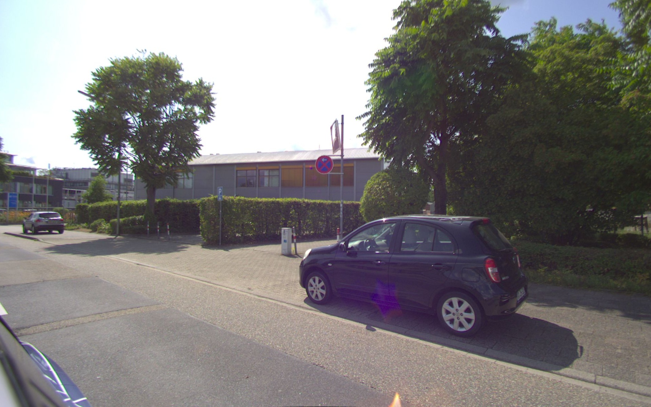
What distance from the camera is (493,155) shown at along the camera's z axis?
9.44 metres

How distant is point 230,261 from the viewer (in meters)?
11.7

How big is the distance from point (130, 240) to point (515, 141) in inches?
835

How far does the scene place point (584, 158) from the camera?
25.9 ft

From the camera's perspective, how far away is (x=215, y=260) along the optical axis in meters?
12.0

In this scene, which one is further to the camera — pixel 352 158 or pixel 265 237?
pixel 352 158

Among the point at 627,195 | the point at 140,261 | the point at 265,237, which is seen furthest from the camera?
the point at 265,237

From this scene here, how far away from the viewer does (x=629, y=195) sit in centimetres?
794

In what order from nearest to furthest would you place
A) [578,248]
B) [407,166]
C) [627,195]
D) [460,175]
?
1. [627,195]
2. [578,248]
3. [407,166]
4. [460,175]

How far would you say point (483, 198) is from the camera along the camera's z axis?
32.5ft

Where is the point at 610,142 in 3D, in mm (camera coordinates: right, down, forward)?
(7106, -1421, 8277)

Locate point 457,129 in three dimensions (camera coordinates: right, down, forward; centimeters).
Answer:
(452, -233, 1111)

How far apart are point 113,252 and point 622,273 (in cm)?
1808

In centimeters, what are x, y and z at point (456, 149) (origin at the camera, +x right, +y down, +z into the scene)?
(476, -179, 1183)

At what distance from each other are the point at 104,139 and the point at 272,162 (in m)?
19.2

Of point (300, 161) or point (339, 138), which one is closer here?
point (339, 138)

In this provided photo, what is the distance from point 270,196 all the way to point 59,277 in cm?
2845

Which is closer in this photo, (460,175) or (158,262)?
(158,262)

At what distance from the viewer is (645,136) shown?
292 inches

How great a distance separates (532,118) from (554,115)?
515mm

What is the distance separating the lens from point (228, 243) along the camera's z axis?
15681 mm

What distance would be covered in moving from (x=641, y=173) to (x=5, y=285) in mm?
14481

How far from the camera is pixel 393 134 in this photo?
35.2 ft
